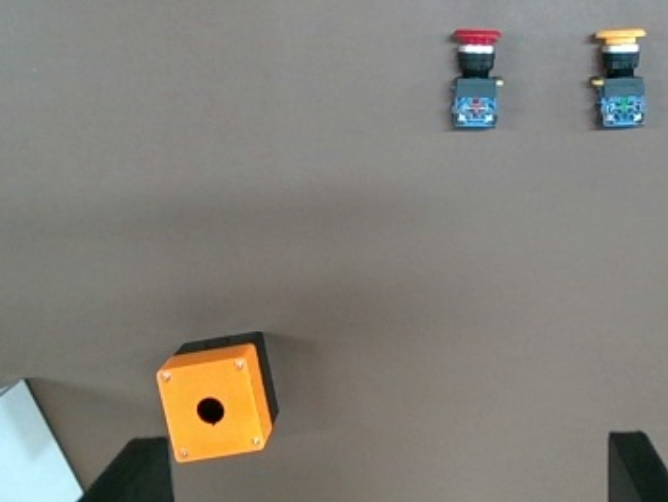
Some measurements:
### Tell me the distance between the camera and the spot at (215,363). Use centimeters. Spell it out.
sixty centimetres

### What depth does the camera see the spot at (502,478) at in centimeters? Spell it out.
sixty-six centimetres

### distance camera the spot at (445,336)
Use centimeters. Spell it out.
sixty-four centimetres

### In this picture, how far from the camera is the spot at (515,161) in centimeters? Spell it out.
sixty centimetres

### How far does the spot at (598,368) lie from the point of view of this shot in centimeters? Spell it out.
sixty-three centimetres

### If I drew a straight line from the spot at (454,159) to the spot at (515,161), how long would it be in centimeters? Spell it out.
five centimetres

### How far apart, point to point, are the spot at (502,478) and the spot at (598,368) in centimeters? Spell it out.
thirteen centimetres

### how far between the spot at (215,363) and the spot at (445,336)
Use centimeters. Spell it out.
nineteen centimetres

